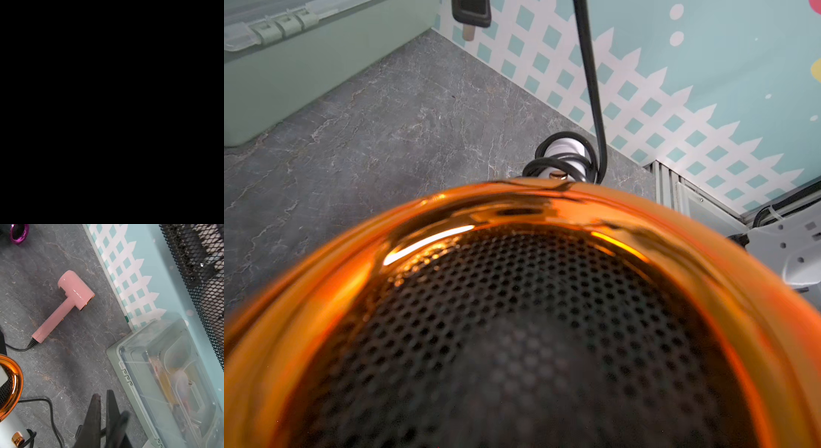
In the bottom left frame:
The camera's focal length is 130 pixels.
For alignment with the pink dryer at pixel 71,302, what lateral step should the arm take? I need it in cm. 9.8 cm to the left.
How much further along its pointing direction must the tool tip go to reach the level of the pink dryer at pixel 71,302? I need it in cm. 34.5 cm.
